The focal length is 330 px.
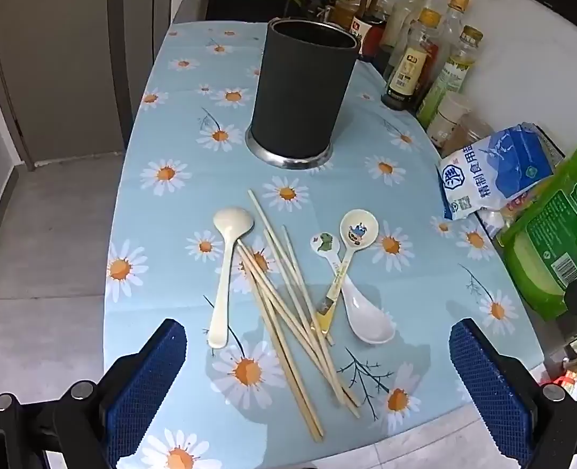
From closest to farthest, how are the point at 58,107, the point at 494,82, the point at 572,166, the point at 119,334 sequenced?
the point at 119,334, the point at 572,166, the point at 494,82, the point at 58,107

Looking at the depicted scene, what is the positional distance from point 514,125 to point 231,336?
0.482 m

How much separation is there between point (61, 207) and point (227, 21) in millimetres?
1210

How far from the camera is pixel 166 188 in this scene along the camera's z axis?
0.363m

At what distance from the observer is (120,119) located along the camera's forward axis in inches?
55.34

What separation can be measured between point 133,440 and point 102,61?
1536 millimetres

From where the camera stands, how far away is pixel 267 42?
0.315 meters

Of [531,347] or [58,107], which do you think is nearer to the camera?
[531,347]

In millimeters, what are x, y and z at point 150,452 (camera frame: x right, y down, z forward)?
(-114, 171, 203)

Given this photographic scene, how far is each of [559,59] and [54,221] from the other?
1.800 m

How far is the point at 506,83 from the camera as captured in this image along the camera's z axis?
1.291 feet

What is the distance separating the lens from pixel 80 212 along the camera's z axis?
52.84 inches

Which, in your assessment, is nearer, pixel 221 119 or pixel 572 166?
pixel 572 166

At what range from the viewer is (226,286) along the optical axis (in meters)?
0.301

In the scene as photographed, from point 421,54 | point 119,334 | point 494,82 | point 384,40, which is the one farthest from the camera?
point 384,40

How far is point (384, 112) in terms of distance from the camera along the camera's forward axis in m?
0.539

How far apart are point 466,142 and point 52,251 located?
1553 mm

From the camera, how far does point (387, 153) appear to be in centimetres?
46.7

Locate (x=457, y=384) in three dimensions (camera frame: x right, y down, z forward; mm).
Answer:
(164, 150, 271)

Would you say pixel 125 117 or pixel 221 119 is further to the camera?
pixel 125 117

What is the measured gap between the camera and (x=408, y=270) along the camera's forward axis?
1.136 ft

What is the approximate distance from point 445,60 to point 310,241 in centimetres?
40.6

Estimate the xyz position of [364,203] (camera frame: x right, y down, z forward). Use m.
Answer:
(0.093, -0.038, 0.396)
